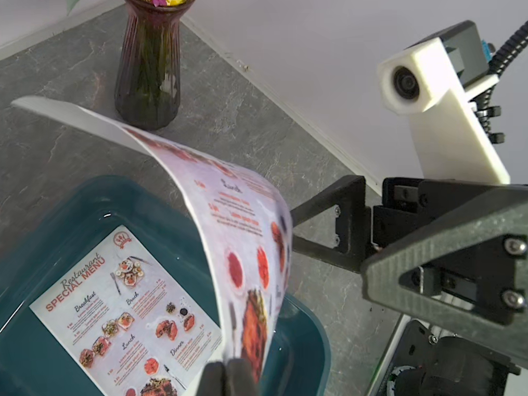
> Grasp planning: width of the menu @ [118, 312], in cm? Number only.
19.4
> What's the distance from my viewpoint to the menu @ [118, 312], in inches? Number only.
16.9
